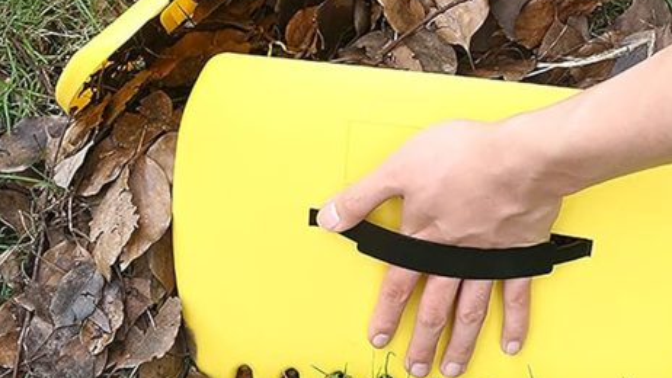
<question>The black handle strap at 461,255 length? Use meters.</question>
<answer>0.179 m.</answer>
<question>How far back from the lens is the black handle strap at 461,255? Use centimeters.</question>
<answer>111.8 cm.</answer>
